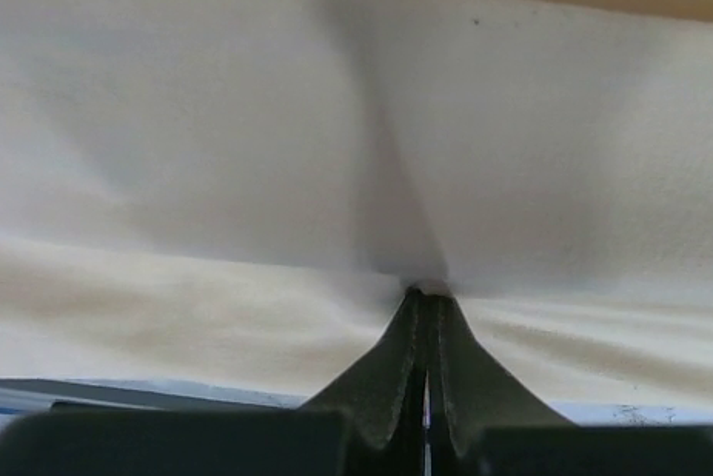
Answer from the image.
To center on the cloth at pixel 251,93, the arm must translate left.
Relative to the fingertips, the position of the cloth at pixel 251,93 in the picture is higher.
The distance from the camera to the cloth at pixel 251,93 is 9.3 centimeters.
